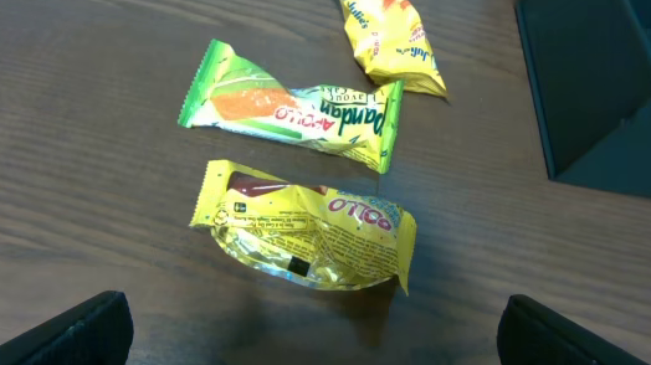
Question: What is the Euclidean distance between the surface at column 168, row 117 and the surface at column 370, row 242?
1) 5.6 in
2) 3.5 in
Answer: 1

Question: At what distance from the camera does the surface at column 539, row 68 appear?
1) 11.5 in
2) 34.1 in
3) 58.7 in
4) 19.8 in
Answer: 1

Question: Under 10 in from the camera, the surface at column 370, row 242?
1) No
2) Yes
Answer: 2

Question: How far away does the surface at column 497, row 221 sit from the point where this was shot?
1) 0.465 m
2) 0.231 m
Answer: 2

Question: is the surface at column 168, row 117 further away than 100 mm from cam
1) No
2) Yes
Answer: 2

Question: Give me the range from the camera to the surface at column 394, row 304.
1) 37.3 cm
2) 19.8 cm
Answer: 2

